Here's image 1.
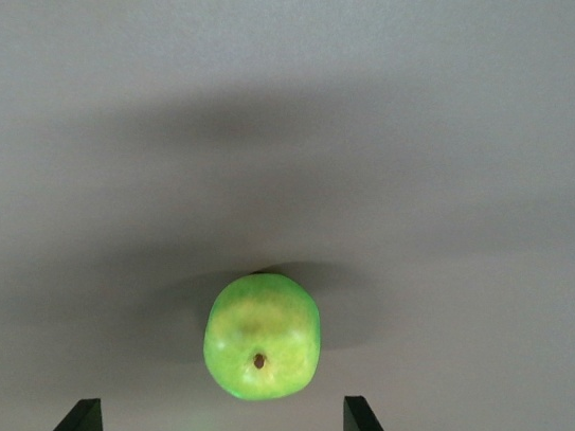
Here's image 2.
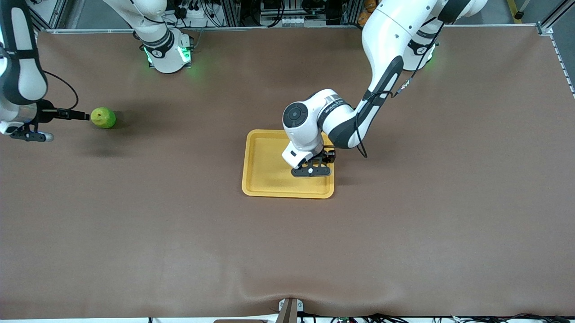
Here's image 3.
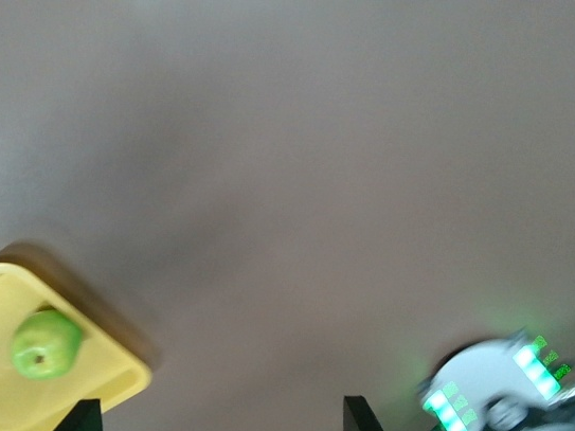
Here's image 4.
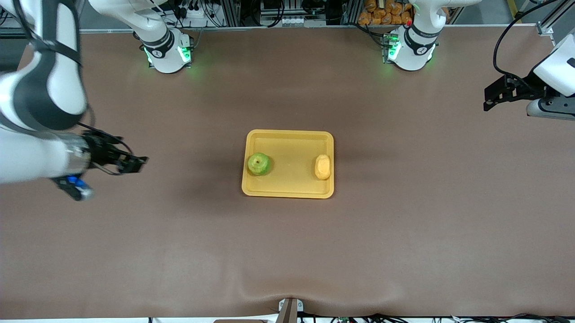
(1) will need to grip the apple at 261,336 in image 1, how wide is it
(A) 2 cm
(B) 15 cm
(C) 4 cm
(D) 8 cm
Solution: (D) 8 cm
